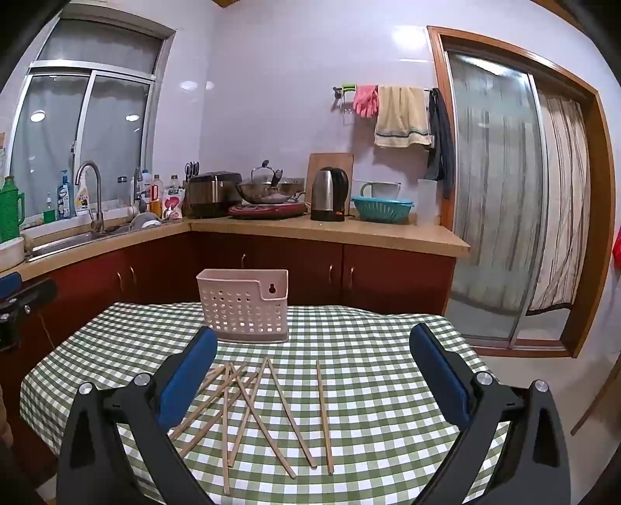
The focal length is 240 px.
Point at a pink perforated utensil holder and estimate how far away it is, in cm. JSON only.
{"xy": [244, 304], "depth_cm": 44.9}
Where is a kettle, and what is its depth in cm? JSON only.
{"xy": [330, 185], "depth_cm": 93.9}
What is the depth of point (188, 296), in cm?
102.8
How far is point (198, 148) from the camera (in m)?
1.555
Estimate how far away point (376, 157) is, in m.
1.159
